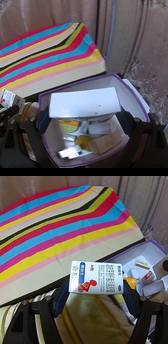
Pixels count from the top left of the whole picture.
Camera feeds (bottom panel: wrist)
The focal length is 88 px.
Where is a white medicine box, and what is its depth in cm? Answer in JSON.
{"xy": [96, 277], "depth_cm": 10.2}
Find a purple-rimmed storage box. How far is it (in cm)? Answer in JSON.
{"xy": [152, 247], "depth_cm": 34.6}
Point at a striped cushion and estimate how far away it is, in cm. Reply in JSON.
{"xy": [97, 314], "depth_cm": 12.0}
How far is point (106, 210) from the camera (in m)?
0.432
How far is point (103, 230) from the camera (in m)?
0.346
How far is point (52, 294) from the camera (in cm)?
7.7
